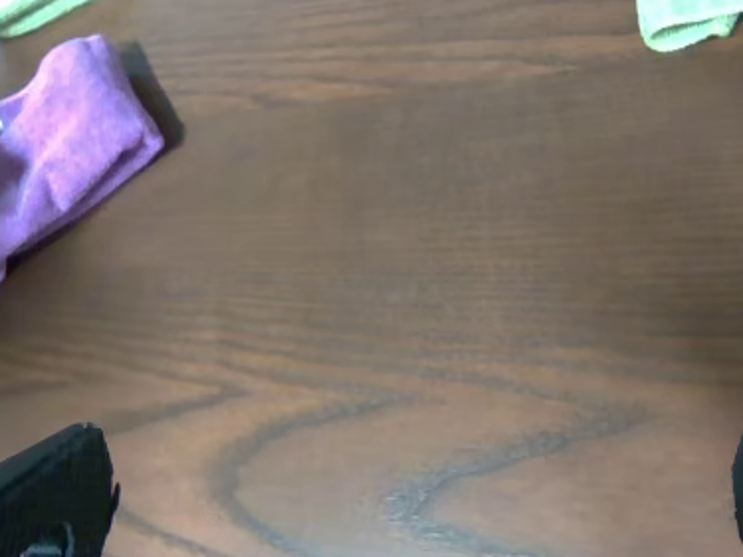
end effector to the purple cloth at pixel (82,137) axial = 13 in.
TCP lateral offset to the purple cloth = 8 in left.
